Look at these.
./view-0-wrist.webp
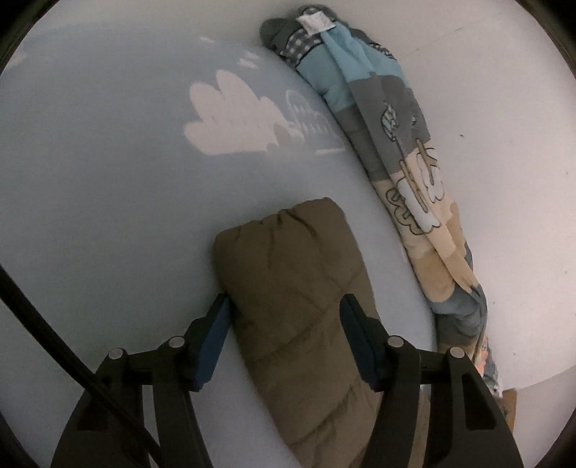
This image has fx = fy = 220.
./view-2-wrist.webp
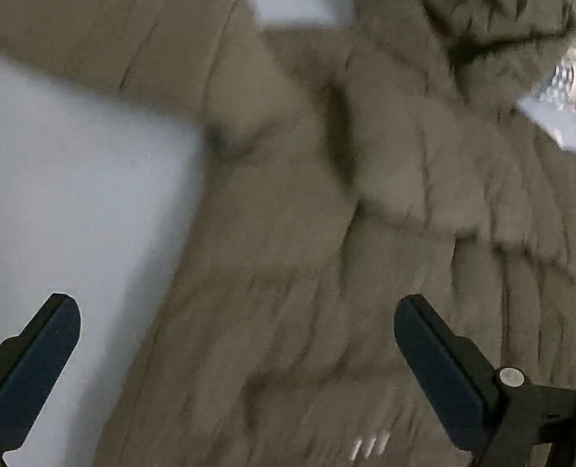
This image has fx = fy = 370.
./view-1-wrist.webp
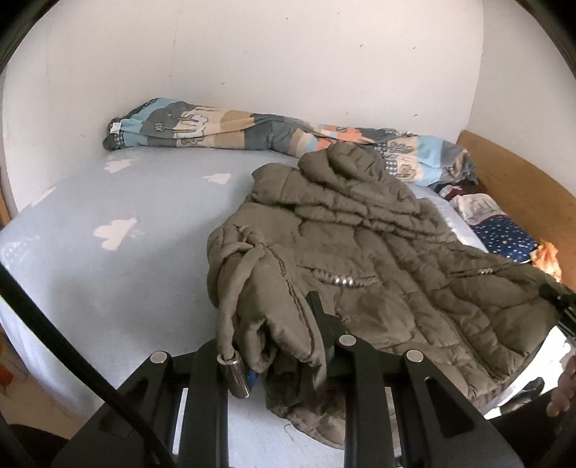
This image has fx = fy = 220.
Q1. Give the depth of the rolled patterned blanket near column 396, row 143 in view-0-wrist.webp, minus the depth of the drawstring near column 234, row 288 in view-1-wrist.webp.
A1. 195 mm

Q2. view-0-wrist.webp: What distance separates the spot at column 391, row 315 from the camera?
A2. 267 mm

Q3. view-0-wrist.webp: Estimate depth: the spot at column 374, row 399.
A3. 143 mm

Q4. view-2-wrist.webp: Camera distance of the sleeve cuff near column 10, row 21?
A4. 247 mm

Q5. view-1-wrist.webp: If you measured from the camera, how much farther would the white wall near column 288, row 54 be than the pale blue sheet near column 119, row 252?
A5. 584 mm

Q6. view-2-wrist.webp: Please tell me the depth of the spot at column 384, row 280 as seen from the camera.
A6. 249 mm

